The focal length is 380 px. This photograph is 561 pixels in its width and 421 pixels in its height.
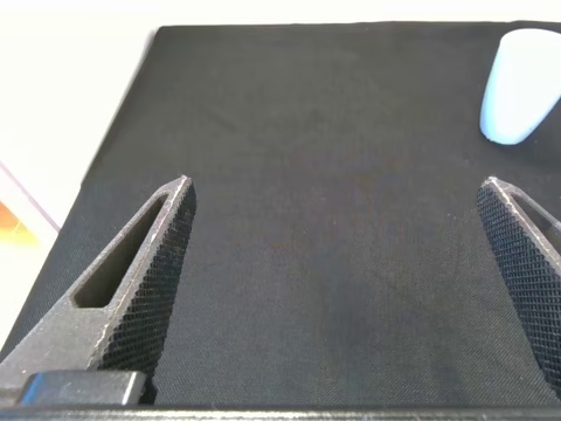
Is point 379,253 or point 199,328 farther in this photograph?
point 379,253

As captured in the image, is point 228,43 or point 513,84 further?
point 228,43

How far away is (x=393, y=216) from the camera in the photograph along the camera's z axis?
0.36 metres

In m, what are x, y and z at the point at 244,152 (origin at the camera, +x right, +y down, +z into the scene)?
(-0.039, -0.065, 0.426)

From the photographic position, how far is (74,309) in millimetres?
80

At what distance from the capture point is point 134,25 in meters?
0.56

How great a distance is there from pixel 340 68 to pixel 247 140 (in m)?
0.19

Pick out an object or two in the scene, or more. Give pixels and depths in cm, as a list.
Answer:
- blue cup [528,84]: 34.4 cm

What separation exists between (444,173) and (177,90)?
35.1 cm

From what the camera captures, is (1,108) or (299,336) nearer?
(299,336)

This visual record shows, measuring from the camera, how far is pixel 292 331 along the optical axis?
300mm

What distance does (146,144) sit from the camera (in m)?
0.44

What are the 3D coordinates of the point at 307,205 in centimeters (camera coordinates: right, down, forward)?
(2.8, -0.5, 37.5)

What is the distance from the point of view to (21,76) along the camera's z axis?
0.38 meters

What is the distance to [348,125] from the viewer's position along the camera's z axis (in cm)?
44.3

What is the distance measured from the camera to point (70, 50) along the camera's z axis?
444mm

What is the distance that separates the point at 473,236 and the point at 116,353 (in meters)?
0.34

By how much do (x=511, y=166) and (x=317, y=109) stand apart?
0.23 meters
